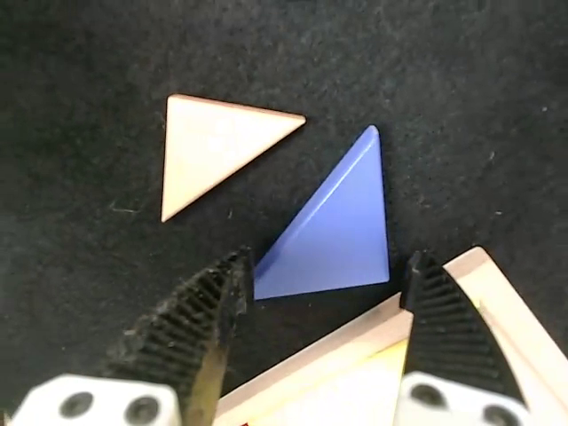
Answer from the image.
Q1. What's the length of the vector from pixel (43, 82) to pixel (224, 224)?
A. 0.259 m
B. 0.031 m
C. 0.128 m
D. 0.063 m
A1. D

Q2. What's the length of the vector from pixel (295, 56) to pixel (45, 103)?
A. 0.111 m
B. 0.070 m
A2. B

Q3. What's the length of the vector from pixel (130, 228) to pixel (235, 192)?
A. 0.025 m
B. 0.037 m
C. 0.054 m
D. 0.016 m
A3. B

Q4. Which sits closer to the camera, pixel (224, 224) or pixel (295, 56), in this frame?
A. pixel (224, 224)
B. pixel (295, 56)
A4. B

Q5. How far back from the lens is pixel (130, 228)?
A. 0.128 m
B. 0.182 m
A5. A

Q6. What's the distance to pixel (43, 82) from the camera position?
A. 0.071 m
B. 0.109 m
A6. B

